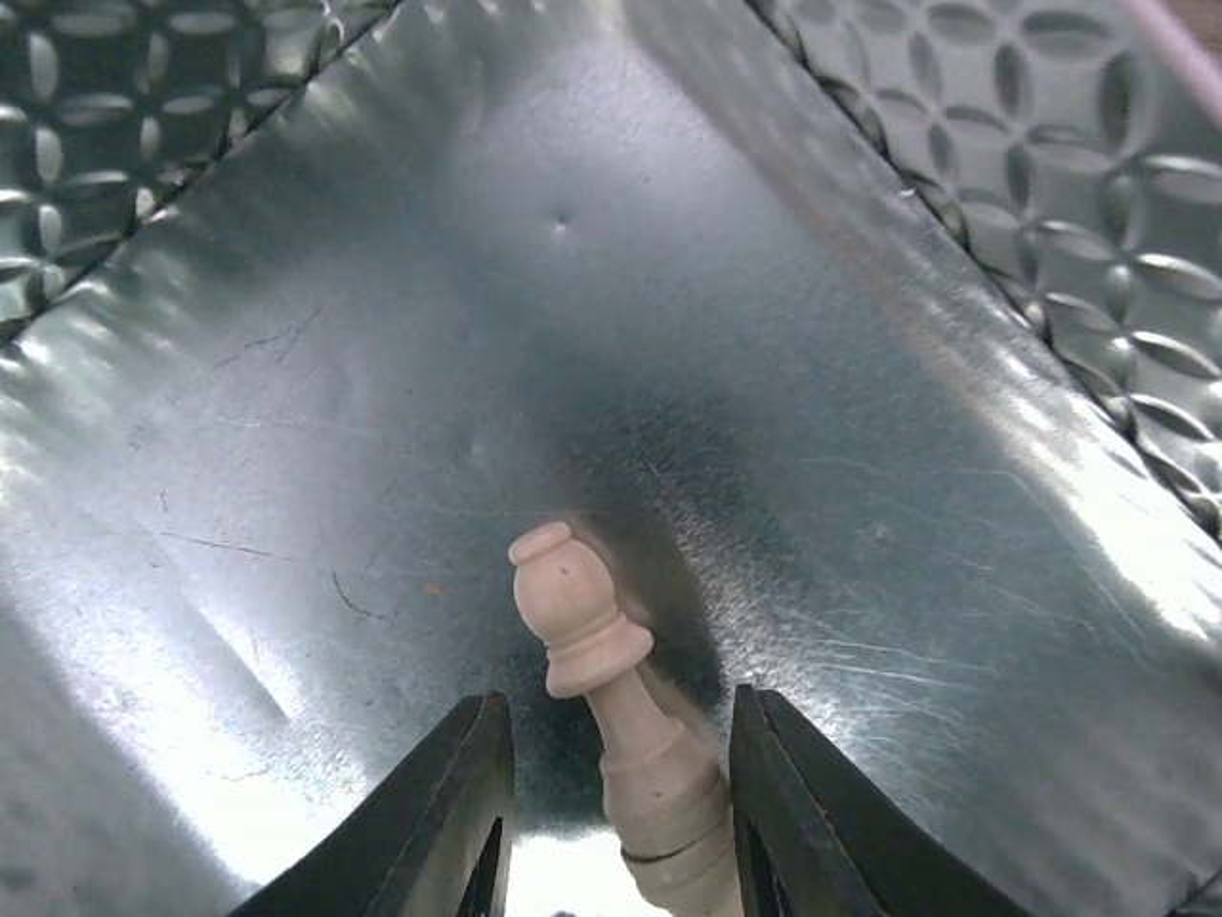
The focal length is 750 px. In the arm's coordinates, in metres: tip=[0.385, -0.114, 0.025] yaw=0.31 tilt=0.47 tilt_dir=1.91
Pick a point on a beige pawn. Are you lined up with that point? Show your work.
Beige pawn: at (663, 784)
Spot straight below the gripper: (623, 735)
Gap right in the image ≈ 0.006 m
Gap up in the image ≈ -0.005 m
Image right, in the arm's axes = (cos(yaw), sin(yaw)) = (cos(0.31), sin(0.31)) = (0.952, 0.305)
Image up, in the arm's axes = (-sin(yaw), cos(yaw)) = (-0.305, 0.952)
Move = gap right · image right + gap up · image up = 0.006 · (0.952, 0.305) + (-0.005) · (-0.305, 0.952) = (0.007, -0.003) m
New position = tip + move = (0.385, -0.114) + (0.007, -0.003) = (0.392, -0.117) m
Length of the move = √(0.007² + (-0.003)²) = 0.008 m
Lined up (within 0.02 m)? 0.008 < 0.02, so yes
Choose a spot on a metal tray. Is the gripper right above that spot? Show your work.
Metal tray: at (575, 262)
Spot straight below the gripper: (623, 735)
Gap right in the image ≈ -0.006 m
Gap up in the image ≈ 0.065 m
Image right, in the arm's axes = (cos(yaw), sin(yaw)) = (cos(0.31), sin(0.31)) = (0.952, 0.305)
Image up, in the arm's axes = (-sin(yaw), cos(yaw)) = (-0.305, 0.952)
Move = gap right · image right + gap up · image up = -0.006 · (0.952, 0.305) + 0.065 · (-0.305, 0.952) = (-0.026, 0.060) m
New position = tip + move = (0.385, -0.114) + (-0.026, 0.060) = (0.359, -0.054) m
Length of the move = √((-0.026)² + 0.060²) = 0.065 m
Lined up (within 0.02 m)? 0.065 ≥ 0.02, so no
